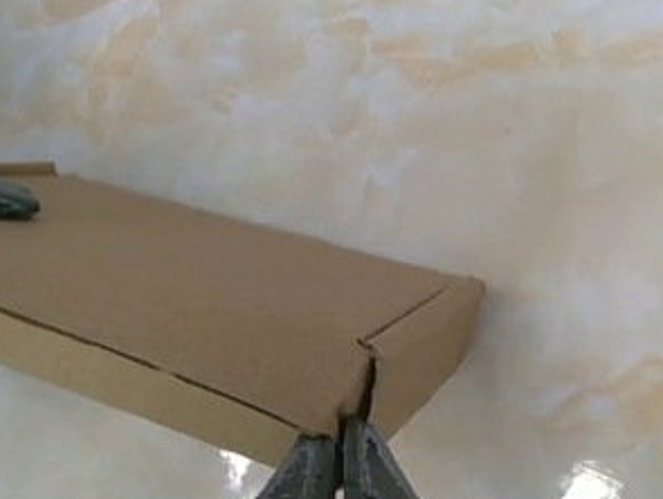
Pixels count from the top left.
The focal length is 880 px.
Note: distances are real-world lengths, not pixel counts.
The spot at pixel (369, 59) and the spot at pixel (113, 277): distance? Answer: 11.9 cm.
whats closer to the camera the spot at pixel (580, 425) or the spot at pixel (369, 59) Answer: The spot at pixel (580, 425).
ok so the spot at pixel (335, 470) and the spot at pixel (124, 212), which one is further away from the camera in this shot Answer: The spot at pixel (124, 212).
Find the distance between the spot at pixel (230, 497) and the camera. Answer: 23.6 cm.
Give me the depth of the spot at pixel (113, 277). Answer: 17.4 cm.
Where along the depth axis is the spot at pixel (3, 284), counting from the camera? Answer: 16.1 cm.
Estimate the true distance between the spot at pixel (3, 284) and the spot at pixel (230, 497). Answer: 10.2 cm.
